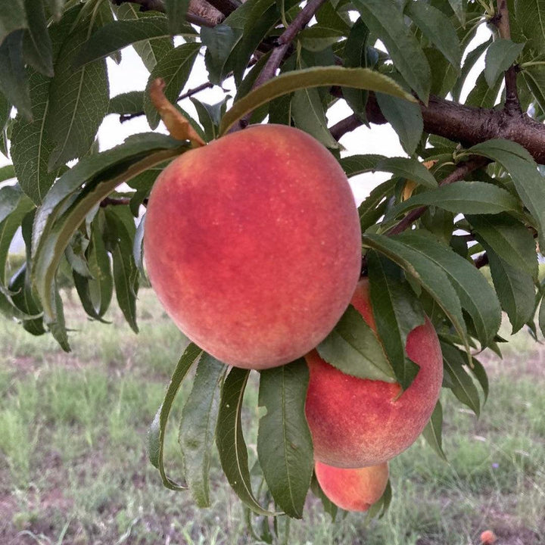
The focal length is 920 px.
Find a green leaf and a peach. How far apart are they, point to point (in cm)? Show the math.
Green leaf: pixel (310, 82), depth ≈ 31.5 cm
Peach: pixel (255, 245), depth ≈ 31.5 cm
Difference across the image ≈ 5.9 cm
Depth difference = 31.5 - 31.5 = 0.0 cm
Straight-line distance = √(difference across the image² + depth difference²) = √(5.9² + 0.0²) = 5.9 cm
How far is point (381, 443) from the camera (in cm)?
40.6
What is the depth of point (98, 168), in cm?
31.2
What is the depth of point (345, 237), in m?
0.328
